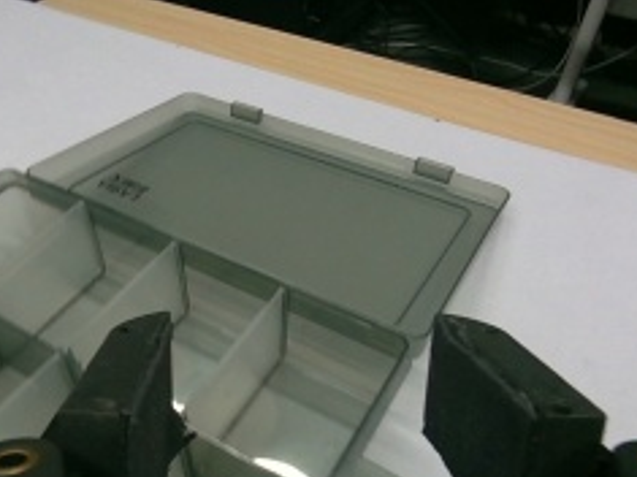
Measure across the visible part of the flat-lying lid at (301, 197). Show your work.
Real size: about 20.0 cm
Opposite edges: (126, 123), (464, 266)
Apparent size = sqrt((464 - 126)^2 + (266 - 123)^2) = 367 px
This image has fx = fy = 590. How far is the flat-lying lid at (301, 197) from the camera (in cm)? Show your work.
Distance from the camera = focal length * real size / apparent size = 590 * 20.0 / 367 = 32.2 cm
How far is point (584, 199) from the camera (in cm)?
30.3
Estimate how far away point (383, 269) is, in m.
0.272
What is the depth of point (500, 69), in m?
1.632
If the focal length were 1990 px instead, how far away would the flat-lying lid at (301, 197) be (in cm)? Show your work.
Distance from the camera = focal length * real size / apparent size = 1990 * 20.0 / 367 = 108.4 cm
